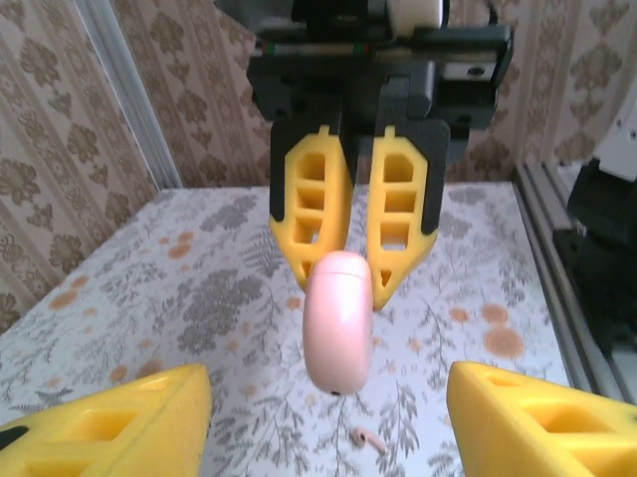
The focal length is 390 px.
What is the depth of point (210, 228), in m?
0.69
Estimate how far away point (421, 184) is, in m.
0.14
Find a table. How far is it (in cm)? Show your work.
Pixel: (149, 298)
Opposite edges: (8, 329), (552, 329)
Apparent span = 552 - 8 = 544 px
True span ≈ 70.3 cm
Depth = focal length × true span / apparent span = 390 × 70.3 / 544 = 50.4 cm
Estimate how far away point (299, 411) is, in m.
0.38
